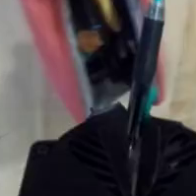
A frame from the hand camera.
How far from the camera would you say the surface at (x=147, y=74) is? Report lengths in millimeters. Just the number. 181
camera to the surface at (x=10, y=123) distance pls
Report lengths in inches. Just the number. 14.8
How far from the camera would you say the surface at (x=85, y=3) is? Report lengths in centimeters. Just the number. 28.7
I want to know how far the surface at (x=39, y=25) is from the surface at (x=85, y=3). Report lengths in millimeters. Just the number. 57
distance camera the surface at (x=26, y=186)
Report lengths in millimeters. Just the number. 147
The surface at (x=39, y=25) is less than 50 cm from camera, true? yes
